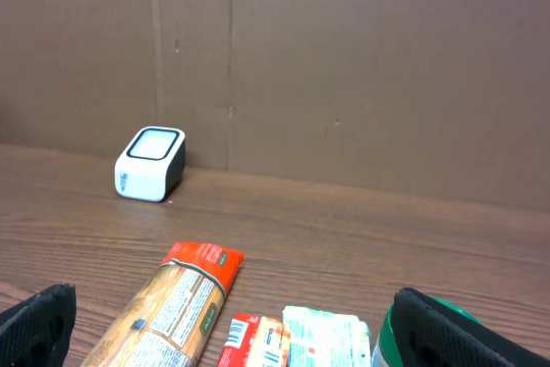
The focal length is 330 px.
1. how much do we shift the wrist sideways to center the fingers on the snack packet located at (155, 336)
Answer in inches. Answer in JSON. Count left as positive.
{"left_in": 2.5}
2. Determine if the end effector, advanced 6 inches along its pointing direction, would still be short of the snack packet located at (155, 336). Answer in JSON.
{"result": false}
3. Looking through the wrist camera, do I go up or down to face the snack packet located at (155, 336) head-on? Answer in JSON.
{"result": "down"}
